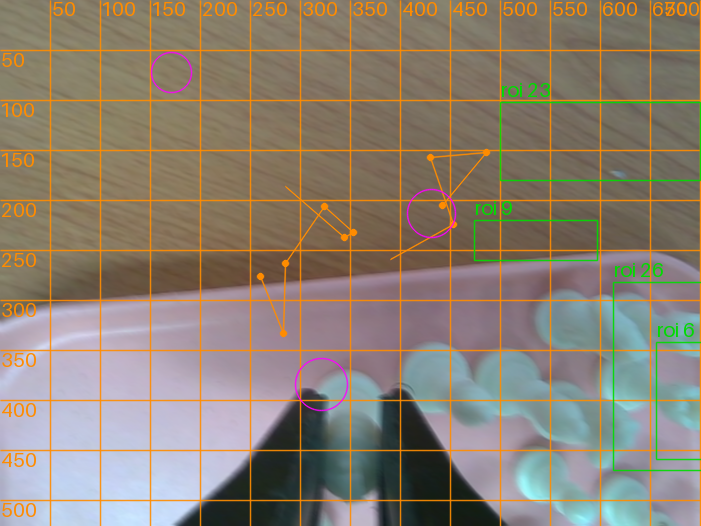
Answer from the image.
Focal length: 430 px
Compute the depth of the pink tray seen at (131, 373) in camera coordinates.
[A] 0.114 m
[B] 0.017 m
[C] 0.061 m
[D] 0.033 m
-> A
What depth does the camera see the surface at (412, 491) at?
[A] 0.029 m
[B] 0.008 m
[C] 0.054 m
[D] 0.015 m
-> C
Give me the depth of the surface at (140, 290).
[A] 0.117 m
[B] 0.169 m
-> A
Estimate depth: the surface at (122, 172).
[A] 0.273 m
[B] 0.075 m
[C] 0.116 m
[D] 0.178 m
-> C
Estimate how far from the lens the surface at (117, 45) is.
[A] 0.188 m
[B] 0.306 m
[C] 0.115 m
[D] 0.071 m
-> C
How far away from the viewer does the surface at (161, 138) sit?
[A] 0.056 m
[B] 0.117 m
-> B
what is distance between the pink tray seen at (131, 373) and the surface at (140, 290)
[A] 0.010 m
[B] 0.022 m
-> B
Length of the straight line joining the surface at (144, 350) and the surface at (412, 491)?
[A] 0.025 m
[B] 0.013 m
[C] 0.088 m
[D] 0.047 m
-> C
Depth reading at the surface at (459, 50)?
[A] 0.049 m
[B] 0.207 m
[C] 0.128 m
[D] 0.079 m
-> C
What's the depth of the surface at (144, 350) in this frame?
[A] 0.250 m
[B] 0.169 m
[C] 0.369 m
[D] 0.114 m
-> D
